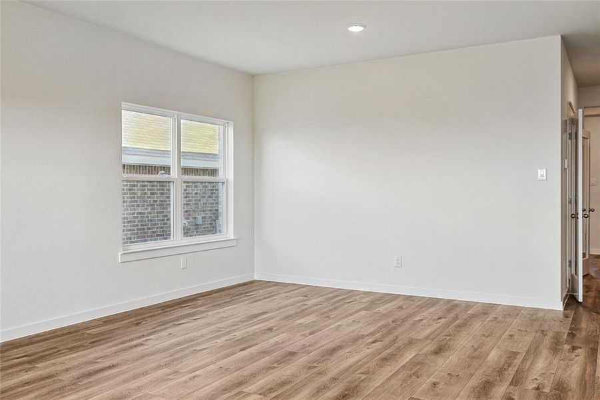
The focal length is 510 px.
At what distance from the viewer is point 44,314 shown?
13.7 feet

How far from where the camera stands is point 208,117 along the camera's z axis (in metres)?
5.91

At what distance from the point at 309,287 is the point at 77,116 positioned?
10.6ft

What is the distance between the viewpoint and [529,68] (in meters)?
5.03

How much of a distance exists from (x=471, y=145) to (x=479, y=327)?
197 centimetres

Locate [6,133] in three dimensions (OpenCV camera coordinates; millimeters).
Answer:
(-2244, -513, 3908)

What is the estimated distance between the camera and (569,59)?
5848mm

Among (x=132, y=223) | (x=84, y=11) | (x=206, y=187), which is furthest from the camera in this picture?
(x=206, y=187)

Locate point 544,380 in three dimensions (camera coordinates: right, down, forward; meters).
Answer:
(1.48, 1.09, 3.09)

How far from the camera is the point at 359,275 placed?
236 inches

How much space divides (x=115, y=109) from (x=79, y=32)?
0.72 meters

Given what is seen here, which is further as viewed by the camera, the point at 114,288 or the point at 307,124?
the point at 307,124

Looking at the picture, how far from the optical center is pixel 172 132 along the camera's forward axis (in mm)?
5512

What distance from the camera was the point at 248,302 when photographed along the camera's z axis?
209 inches

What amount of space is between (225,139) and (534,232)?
365 cm

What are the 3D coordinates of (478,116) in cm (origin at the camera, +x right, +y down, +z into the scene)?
(185, -87, 530)

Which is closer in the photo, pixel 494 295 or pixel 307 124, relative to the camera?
pixel 494 295

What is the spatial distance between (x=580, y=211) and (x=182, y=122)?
14.0 feet

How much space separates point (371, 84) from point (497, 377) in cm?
368

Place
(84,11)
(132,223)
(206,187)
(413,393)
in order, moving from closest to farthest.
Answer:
(413,393) → (84,11) → (132,223) → (206,187)

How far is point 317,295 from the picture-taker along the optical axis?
18.6 feet

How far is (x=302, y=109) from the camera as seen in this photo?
6336 millimetres

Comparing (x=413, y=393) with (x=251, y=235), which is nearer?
(x=413, y=393)
